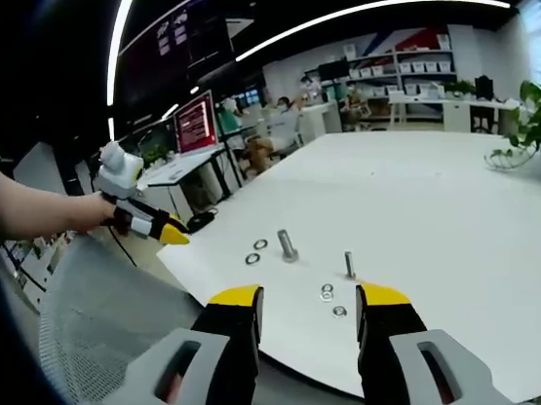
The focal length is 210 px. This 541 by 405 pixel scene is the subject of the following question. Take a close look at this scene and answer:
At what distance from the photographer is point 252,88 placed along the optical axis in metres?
5.368

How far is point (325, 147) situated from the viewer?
1.022 metres

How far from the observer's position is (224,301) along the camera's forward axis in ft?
0.299

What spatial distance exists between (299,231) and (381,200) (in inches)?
8.79

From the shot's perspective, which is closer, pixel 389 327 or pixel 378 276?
pixel 389 327

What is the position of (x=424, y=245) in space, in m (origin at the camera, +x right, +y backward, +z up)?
(0.280, -0.297, -0.084)

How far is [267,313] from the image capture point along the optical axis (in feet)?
1.002

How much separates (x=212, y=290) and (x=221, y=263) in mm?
83

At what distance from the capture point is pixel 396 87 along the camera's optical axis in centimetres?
370.4

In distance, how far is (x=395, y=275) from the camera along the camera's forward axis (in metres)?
0.277

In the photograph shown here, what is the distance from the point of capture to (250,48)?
3978mm

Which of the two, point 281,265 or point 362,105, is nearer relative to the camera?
point 281,265

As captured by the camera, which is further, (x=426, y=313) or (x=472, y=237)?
(x=472, y=237)

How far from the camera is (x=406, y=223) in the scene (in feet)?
1.198

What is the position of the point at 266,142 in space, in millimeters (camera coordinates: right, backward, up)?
(-70, -2962, 881)

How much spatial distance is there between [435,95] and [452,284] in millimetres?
3176

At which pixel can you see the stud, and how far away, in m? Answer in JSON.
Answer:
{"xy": [287, 245], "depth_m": 0.387}

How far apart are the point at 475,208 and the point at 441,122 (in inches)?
181.23
